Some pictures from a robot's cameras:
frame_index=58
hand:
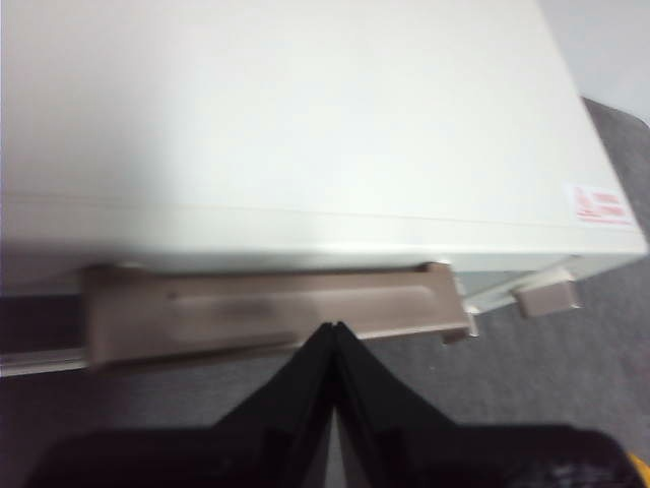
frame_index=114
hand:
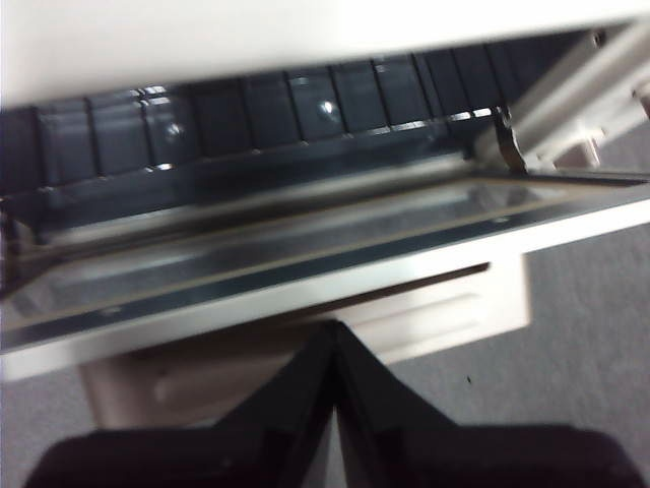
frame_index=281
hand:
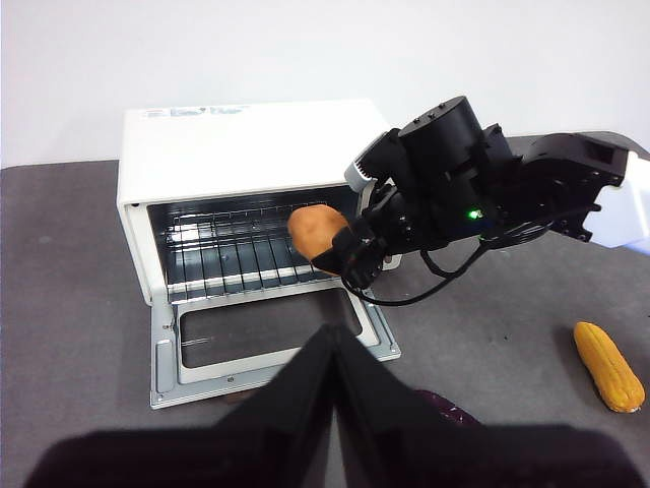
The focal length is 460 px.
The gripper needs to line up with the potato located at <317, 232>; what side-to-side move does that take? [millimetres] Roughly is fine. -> left by 18
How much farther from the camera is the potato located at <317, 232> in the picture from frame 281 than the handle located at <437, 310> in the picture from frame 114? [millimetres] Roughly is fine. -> 361
